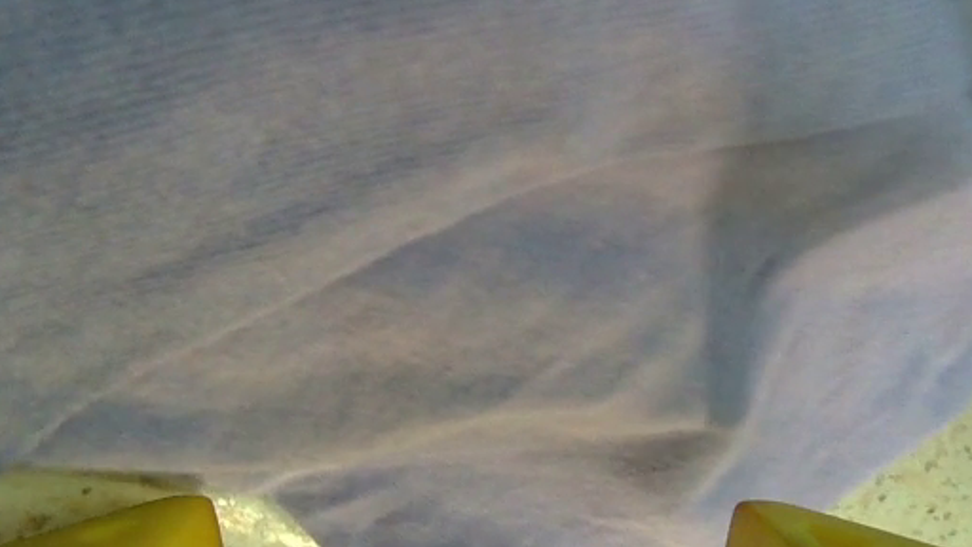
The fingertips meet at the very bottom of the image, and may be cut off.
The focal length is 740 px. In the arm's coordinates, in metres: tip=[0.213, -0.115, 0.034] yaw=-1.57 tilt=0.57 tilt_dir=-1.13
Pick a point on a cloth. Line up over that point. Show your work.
Cloth: pixel (505, 192)
Spot straight below the gripper: (388, 454)
Error right in the picture ≈ 0.019 m
Error up in the picture ≈ 0.040 m
Picture right, in the arm's axes = (cos(yaw), sin(yaw)) = (cos(-1.57), sin(-1.57)) = (0.001, -1.000)
Picture up, in the arm's axes = (-sin(yaw), cos(yaw)) = (1.000, 0.001)
Move = error right × picture right + error up × picture up = 0.019 × (0.001, -1.000) + 0.040 × (1.000, 0.001) = (0.040, -0.019) m
Target = tip + move = (0.213, -0.115) + (0.040, -0.019) = (0.253, -0.134) m
Distance to move = √(0.040² + (-0.019)²) = 0.044 m
Already lined up (within 0.02 m)? 0.044 ≥ 0.02, so no
